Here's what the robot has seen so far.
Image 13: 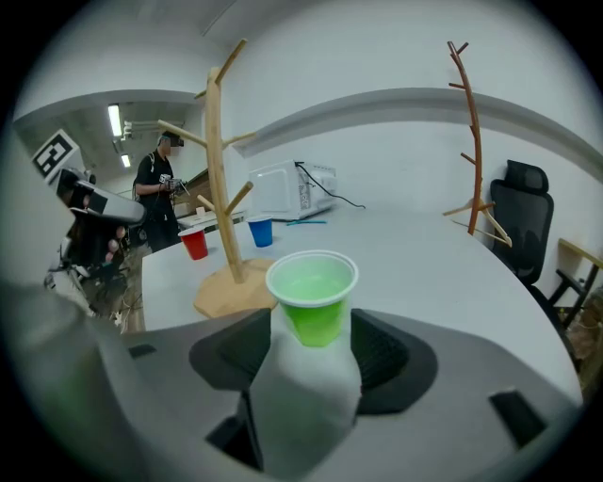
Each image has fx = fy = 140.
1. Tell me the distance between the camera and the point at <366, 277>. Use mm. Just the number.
215
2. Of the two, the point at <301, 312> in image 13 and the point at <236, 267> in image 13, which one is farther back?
point at <236, 267> in image 13
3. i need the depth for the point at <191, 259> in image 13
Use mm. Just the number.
331
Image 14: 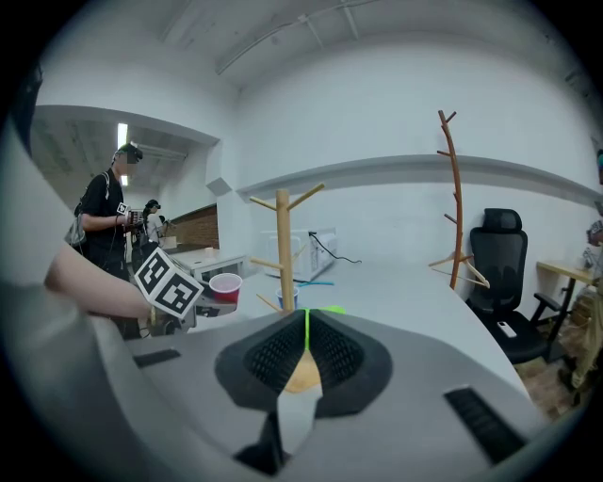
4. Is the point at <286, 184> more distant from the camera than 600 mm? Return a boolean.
true
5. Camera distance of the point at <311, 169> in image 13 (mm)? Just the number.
603
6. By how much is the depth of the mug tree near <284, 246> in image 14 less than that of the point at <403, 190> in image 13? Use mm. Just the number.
563
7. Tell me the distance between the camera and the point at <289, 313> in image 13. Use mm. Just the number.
96
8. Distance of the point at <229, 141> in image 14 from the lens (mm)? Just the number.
1431
